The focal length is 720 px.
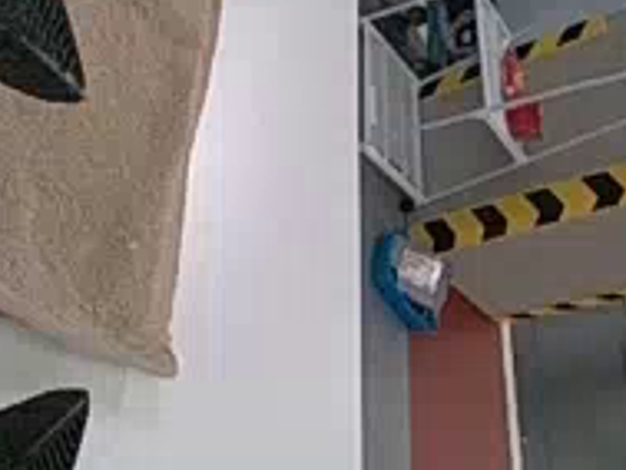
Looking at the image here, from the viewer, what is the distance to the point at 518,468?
9.583 feet

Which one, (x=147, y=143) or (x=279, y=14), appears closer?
(x=147, y=143)

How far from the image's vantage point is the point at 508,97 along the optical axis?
2.22 metres

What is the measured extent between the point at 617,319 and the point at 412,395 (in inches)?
138.14

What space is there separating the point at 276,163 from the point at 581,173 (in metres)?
1.94

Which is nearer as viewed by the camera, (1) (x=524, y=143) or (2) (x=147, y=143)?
(2) (x=147, y=143)

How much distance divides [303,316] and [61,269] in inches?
7.52

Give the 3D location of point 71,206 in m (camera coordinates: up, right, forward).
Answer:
(0.012, -0.103, 0.315)

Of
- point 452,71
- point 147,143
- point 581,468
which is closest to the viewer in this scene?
point 147,143

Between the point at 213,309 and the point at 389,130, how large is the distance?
210.2cm

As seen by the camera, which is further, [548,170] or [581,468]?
[581,468]

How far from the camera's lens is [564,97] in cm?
233.9

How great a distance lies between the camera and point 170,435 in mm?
345

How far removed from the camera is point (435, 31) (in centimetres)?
289.5

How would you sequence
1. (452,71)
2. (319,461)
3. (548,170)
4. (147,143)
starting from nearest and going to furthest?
(147,143) → (319,461) → (548,170) → (452,71)

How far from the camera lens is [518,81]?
7.424 ft

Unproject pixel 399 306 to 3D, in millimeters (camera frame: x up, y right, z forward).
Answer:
(-227, 278, 2281)

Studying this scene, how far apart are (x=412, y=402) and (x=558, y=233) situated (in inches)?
29.21

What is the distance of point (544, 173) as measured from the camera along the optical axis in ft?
7.47

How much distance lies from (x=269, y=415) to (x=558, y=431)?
3409mm

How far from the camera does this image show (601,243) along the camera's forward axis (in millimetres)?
2405

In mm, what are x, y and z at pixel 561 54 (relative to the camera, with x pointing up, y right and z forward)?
(627, 866, 2452)

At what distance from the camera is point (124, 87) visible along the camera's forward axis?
0.35 meters
